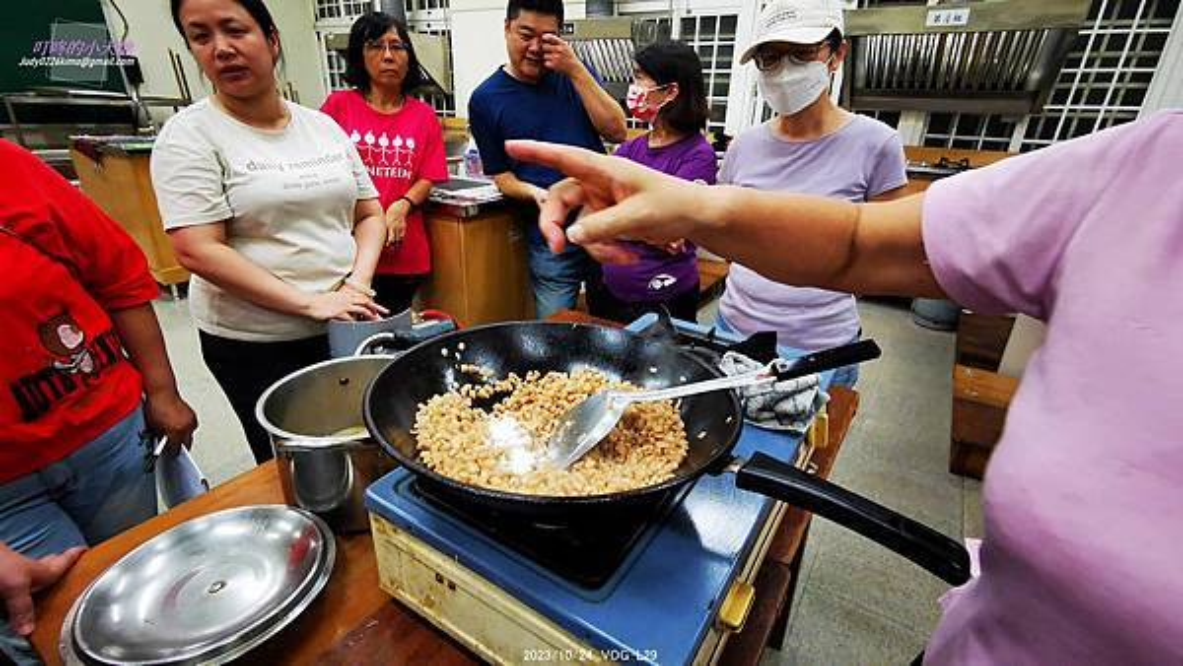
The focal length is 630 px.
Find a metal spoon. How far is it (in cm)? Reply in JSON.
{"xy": [616, 402], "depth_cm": 60.1}
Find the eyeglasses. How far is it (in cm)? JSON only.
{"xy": [787, 52], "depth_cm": 104.8}
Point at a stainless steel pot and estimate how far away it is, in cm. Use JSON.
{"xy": [326, 438], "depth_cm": 57.6}
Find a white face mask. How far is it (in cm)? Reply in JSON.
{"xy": [793, 85], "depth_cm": 104.2}
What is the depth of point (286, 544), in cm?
58.3
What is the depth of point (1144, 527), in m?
0.361
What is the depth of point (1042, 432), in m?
0.399
